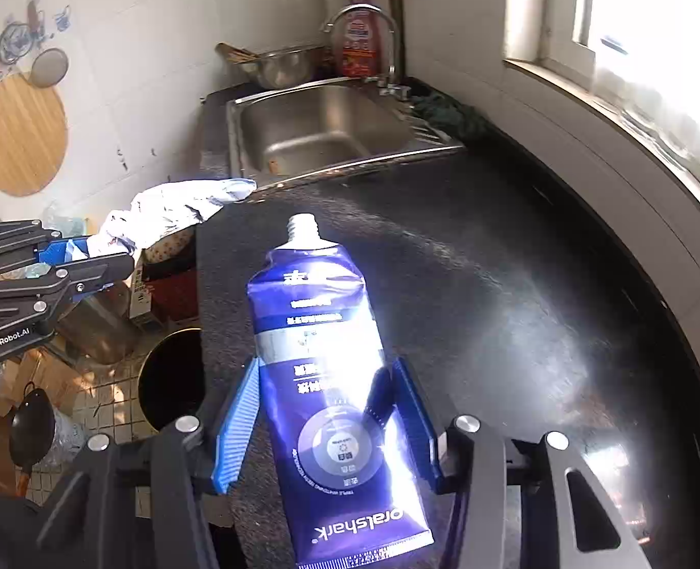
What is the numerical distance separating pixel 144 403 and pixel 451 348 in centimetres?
59.3

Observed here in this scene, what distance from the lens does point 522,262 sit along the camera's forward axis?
340 mm

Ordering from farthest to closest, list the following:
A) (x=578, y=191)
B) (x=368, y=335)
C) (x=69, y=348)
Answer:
(x=69, y=348) → (x=578, y=191) → (x=368, y=335)

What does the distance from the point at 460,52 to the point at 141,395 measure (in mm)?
945

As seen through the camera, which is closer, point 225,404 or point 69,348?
point 225,404

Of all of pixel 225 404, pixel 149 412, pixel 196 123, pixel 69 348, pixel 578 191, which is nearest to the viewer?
pixel 225 404

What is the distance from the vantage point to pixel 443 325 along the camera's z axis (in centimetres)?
29.7

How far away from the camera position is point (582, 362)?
0.847 ft

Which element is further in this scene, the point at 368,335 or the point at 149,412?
the point at 149,412

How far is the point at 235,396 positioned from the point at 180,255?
3.580 feet

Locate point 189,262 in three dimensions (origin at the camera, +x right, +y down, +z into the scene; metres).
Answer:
(-0.573, -0.080, 1.021)

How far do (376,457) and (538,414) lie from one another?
225mm

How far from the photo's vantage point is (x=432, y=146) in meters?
0.485

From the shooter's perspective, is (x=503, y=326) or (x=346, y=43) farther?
(x=346, y=43)

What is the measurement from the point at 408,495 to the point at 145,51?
1.148m

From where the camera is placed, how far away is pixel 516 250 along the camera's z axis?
0.352m

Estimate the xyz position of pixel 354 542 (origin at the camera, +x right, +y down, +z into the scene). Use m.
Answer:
(0.003, 0.084, 0.077)

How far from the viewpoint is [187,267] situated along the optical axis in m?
1.021

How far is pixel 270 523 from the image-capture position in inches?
7.61

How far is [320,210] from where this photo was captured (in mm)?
405

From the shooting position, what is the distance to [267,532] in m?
0.188

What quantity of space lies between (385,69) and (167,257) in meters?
0.954

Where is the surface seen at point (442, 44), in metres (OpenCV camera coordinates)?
(0.204, -0.502, 0.496)
